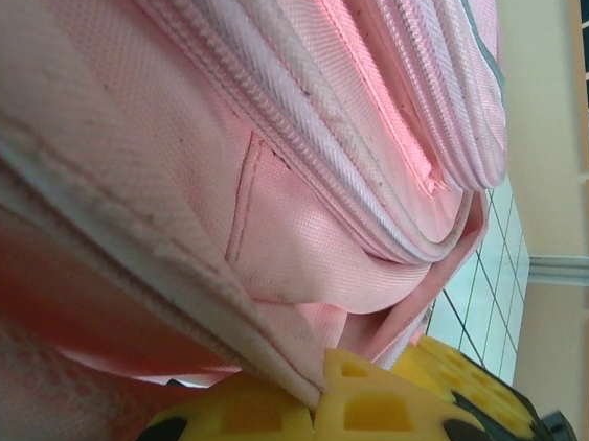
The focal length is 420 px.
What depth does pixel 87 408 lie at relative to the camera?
7.2cm

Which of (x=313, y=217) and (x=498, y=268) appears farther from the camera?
(x=498, y=268)

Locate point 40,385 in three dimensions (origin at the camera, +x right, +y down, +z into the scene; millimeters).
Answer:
(-42, 27, 69)

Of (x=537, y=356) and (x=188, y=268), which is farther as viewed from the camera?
(x=537, y=356)

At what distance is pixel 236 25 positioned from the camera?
73 millimetres

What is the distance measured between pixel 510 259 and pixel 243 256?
682 millimetres

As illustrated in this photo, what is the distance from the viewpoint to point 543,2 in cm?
47.2

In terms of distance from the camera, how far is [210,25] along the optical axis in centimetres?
7.1

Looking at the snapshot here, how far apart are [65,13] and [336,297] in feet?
0.268

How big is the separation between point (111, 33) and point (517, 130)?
0.669m

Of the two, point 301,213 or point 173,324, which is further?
point 301,213

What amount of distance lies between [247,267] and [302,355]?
0.074ft

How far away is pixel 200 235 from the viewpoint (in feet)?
0.210

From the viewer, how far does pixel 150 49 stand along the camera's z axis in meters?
0.071

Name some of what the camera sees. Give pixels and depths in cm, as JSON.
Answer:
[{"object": "student bag", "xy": [238, 178], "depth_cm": 8.7}]

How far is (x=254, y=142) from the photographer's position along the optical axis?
9.0 centimetres

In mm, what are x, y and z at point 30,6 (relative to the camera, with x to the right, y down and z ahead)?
(-33, -27, 53)

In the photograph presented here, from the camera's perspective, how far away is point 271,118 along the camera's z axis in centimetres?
8.4
